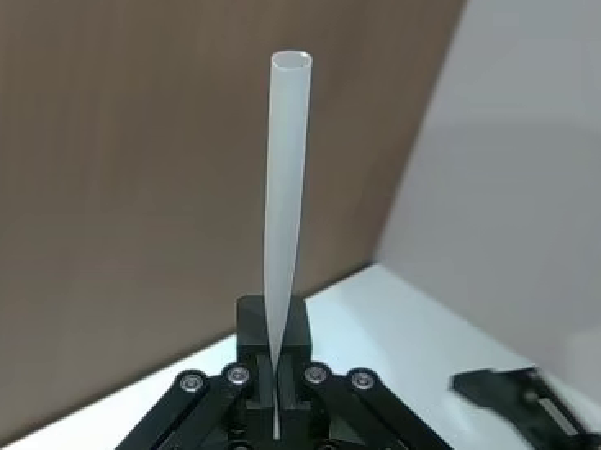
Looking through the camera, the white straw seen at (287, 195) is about 14.2 centimeters away.
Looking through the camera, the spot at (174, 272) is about 52.6 centimeters away.
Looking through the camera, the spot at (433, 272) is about 79.6 centimeters away.
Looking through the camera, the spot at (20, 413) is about 46.7 centimeters away.
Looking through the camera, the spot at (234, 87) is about 46.5 centimeters away.
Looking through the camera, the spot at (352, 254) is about 79.1 centimeters away.
